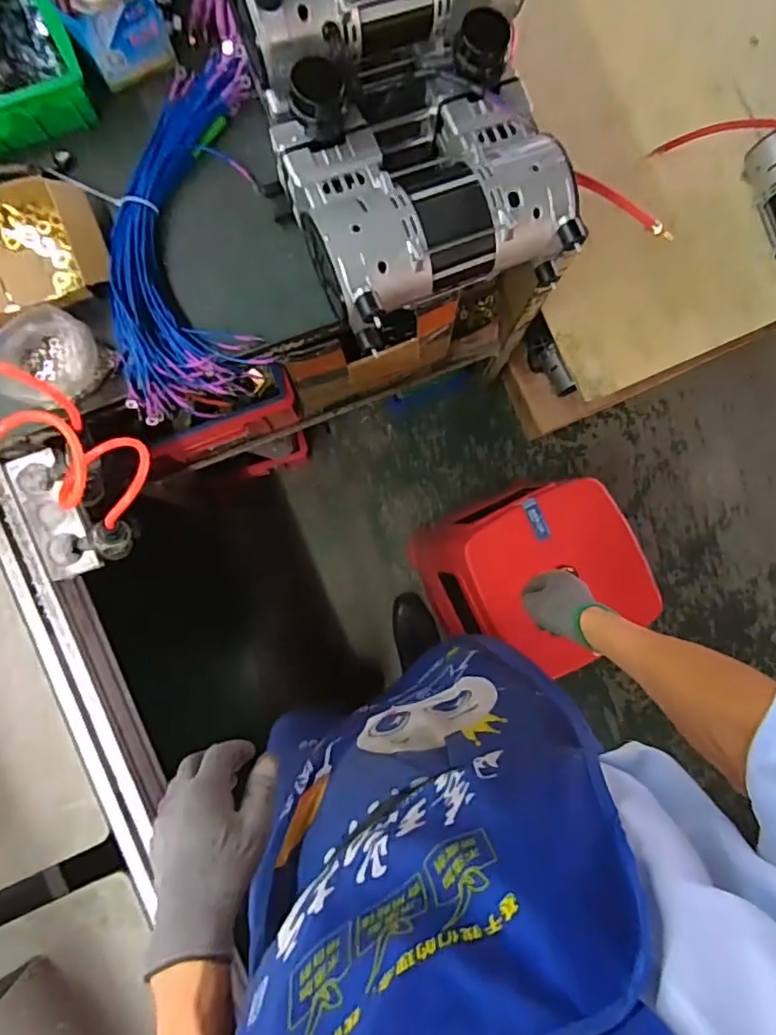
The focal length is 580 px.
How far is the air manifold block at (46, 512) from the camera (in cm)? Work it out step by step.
Opposite edges: (27, 454), (79, 575)
Actual size: about 15.9 cm
Size in pixels = sqrt((79 - 27)^2 + (575 - 454)^2) = 132 px
Distance from the camera = focal length * actual size / size in pixels = 580 * 15.9 / 132 = 69.9 cm
